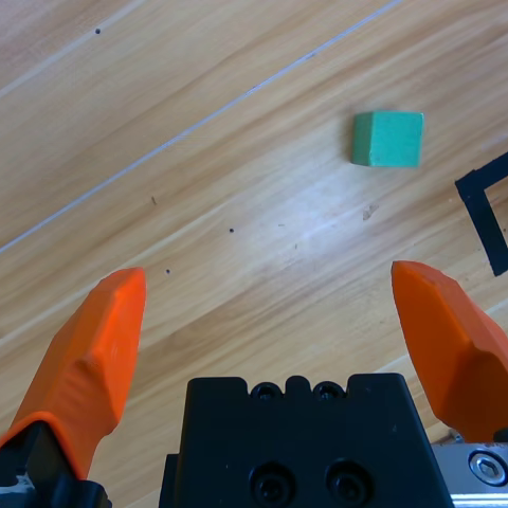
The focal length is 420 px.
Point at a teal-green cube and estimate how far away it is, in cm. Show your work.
Location: (386, 137)
Opposite edges: (354, 137), (422, 140)
Apparent span = sqrt((422 - 354)^2 + (140 - 137)^2) = 68 px
True span ≈ 5.1 cm
Distance from the camera = focal length * true span / apparent span = 420 * 5.1 / 68 = 31.5 cm
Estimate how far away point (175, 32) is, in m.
0.317
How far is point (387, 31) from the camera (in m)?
0.325
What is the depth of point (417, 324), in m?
0.119
